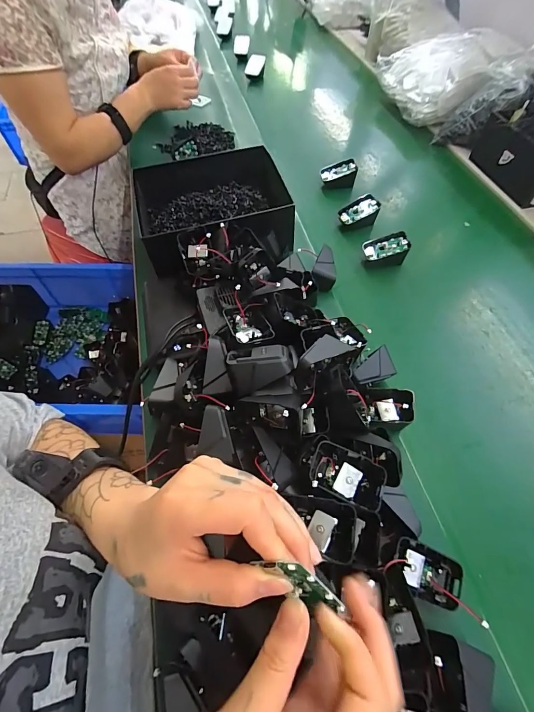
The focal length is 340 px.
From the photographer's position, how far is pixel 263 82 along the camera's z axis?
0.962 metres

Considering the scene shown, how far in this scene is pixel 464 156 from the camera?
2.525ft

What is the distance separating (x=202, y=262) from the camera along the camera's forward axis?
49.2cm

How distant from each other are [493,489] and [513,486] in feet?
0.076

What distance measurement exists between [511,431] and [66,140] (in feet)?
2.898

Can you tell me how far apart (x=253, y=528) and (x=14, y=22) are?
32.05 inches

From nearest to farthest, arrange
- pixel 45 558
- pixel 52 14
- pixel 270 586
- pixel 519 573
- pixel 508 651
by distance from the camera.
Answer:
pixel 270 586
pixel 45 558
pixel 508 651
pixel 519 573
pixel 52 14

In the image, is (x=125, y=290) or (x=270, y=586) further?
(x=125, y=290)

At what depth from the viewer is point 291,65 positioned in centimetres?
111.3

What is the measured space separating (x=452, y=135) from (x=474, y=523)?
812mm

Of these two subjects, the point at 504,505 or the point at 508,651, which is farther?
the point at 504,505

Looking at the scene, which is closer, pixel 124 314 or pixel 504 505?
pixel 504 505

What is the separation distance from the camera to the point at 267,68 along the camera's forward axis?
3.154 feet

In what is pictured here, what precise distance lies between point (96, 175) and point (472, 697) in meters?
1.038

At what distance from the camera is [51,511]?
0.729 feet

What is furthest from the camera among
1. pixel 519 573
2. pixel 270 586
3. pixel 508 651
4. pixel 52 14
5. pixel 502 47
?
pixel 502 47

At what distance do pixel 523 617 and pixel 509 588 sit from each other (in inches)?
0.92

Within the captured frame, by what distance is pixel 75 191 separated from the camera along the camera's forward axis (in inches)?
31.61

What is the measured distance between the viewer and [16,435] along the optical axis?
0.972 feet

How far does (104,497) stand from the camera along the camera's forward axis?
0.247 m

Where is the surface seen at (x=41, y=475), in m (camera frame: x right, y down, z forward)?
(-0.160, 0.085, 0.238)

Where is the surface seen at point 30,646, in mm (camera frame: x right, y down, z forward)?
(-130, 160, 182)

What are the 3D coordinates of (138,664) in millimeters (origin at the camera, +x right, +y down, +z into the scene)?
(-114, 274, 294)
